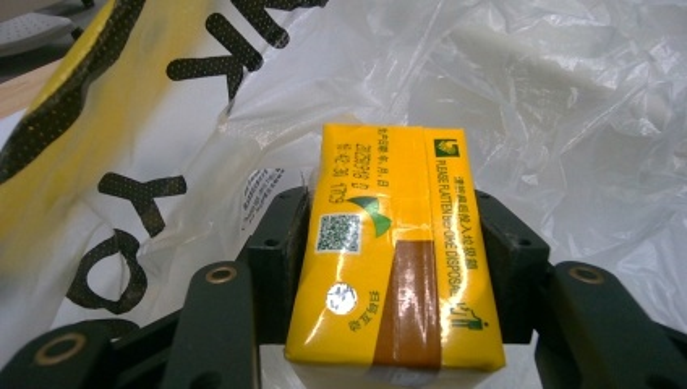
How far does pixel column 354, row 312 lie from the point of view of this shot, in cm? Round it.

7 centimeters

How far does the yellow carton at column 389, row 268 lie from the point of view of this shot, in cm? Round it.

8 centimeters

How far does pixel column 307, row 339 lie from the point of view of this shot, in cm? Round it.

7 centimeters

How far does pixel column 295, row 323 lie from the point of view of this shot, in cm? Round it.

7 centimeters

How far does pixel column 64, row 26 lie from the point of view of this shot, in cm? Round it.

142 centimeters

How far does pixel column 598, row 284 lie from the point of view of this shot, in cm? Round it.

7 centimeters

